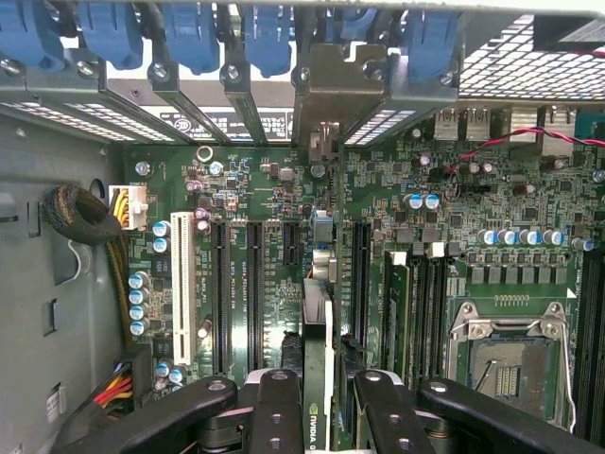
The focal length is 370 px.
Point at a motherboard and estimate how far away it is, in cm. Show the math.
Location: (450, 270)
Endpoints: (129, 260), (581, 287)
Span in pixels = √((581 − 129)² + (287 − 260)²) = 453 px
Physical span ≈ 27.4 cm
Depth = focal length × physical span / span in pixels = 370 × 27.4 / 453 = 22.4 cm
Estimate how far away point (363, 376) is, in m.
0.107
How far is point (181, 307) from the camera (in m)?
0.210
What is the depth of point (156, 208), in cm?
21.4
